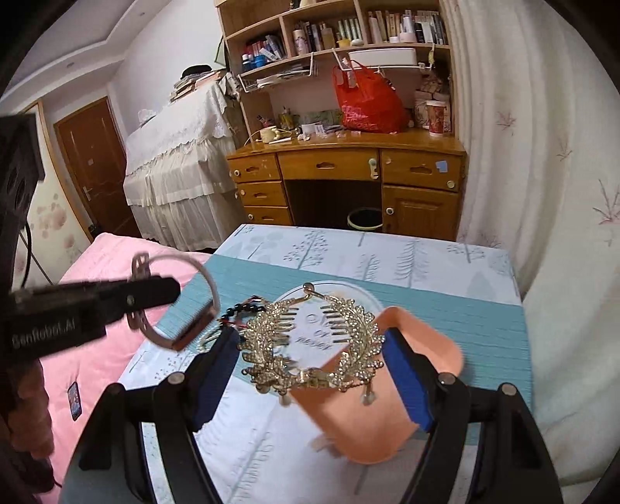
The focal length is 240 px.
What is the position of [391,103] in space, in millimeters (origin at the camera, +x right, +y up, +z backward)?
(352, 720, -822)

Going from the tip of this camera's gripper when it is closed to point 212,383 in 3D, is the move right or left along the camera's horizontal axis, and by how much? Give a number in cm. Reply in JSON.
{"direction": "left", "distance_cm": 4.0}

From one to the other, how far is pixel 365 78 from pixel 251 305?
1.01 m

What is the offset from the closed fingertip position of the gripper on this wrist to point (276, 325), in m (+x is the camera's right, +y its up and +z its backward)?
(-0.020, 0.006, 0.006)

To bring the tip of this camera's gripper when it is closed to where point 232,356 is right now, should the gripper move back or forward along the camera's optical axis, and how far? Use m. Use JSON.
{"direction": "back", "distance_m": 0.025}

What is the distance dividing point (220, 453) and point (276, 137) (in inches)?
50.62

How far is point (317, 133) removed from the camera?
1.08 metres

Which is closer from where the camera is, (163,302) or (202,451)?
(163,302)

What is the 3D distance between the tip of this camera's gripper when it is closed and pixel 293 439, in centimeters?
19.8

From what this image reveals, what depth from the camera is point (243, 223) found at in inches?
59.02

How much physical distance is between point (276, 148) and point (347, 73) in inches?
20.31

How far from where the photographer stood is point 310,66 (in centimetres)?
88.2

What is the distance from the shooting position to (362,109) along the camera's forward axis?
85.9 cm

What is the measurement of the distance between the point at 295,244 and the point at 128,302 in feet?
1.41

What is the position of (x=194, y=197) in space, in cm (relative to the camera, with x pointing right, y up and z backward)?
(-73.8, 44.1, -132.9)

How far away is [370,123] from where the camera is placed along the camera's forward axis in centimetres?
91.0

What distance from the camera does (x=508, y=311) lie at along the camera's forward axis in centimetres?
28.3

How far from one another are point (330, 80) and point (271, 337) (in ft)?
5.01

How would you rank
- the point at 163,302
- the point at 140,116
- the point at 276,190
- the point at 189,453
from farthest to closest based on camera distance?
the point at 140,116 → the point at 276,190 → the point at 163,302 → the point at 189,453

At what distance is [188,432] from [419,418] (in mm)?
77

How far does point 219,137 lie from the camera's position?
3.969 ft

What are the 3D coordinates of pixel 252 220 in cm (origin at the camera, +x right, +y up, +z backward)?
(-36.8, 28.9, -142.7)

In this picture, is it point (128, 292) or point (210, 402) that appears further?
point (128, 292)

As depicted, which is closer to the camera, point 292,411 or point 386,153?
point 292,411

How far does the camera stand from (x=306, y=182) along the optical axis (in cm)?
129.3

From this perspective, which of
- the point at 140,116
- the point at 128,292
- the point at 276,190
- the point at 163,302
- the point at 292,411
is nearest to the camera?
the point at 128,292

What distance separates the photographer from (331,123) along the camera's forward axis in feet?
4.27
